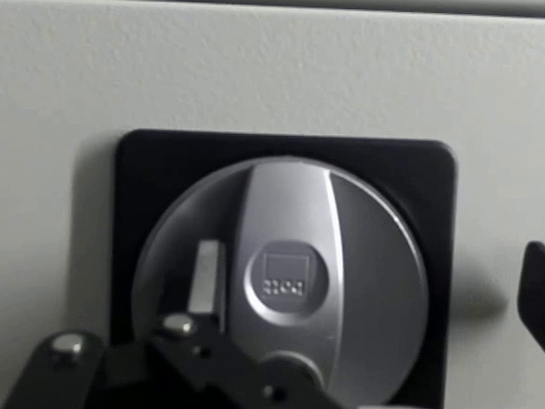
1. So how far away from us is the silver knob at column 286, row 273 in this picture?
about 0.152 meters
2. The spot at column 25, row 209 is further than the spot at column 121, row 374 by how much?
about 0.043 meters
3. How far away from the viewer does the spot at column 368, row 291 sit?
about 0.156 meters
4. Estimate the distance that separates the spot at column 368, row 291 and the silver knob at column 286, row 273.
about 0.021 meters
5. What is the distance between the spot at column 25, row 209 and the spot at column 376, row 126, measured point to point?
about 0.091 meters
